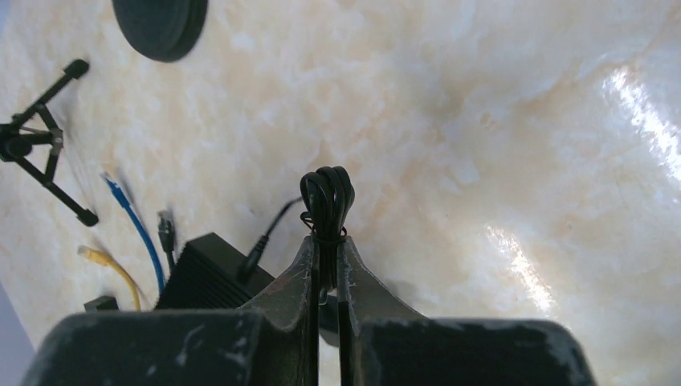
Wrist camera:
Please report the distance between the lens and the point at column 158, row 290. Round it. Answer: 16 inches.
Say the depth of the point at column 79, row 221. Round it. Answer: 18 inches.
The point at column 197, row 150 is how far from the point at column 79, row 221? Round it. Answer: 11 inches.
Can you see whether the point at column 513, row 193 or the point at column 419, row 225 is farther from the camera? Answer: The point at column 419, row 225.
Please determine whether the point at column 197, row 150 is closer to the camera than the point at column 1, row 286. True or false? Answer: True.
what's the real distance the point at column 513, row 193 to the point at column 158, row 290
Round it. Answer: 15 inches.
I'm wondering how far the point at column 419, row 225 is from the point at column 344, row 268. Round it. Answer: 5 inches.
